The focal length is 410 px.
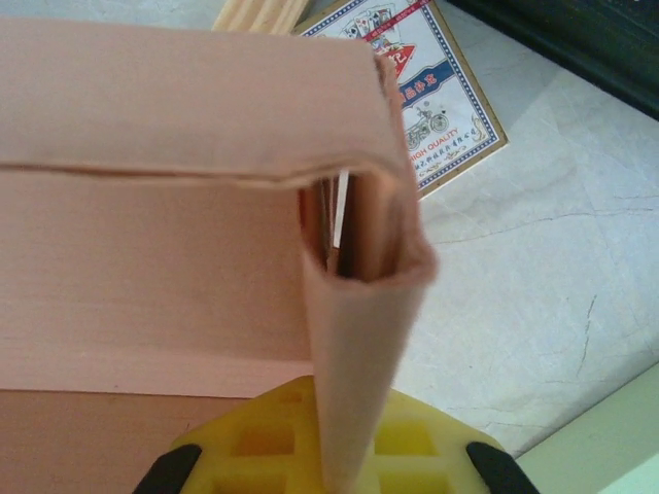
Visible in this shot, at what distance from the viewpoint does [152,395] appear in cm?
11.9

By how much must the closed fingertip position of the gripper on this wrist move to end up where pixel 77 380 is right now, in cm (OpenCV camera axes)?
(-7.2, 0.3, 2.2)

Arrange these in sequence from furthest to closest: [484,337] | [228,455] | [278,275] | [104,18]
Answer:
[484,337]
[104,18]
[278,275]
[228,455]

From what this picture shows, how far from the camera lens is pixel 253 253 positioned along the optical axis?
0.084 m

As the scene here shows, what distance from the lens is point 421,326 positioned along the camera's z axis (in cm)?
20.7

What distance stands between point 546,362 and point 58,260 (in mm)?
223

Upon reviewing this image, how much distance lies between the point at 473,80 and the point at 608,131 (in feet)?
0.261

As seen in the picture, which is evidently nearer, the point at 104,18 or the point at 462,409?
the point at 104,18

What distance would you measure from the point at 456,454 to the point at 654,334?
219 mm

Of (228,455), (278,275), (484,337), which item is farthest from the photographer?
(484,337)

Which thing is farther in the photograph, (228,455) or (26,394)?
(26,394)

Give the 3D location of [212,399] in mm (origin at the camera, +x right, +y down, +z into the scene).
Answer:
(-33, 45, 119)

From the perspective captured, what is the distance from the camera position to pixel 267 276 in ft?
0.287

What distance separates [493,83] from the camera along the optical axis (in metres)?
0.188

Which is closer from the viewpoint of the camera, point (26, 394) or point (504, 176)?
point (26, 394)

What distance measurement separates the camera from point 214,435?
6.6cm

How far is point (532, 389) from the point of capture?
21.5 centimetres

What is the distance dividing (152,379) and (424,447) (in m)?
0.081

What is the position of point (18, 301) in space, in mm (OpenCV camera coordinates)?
(-73, 13, 96)

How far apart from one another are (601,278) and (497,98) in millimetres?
107

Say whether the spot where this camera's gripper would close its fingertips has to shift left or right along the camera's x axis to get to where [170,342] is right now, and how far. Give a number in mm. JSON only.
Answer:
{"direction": "left", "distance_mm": 41}

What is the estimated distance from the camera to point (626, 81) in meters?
0.183

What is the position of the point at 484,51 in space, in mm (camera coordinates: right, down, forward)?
(74, -91, 186)

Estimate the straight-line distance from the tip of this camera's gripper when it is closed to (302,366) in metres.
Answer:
0.016

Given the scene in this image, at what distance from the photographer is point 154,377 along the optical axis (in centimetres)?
11.3

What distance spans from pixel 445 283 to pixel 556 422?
0.103m

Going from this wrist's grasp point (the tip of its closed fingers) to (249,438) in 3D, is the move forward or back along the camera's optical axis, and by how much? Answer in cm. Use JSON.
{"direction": "back", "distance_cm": 2.3}
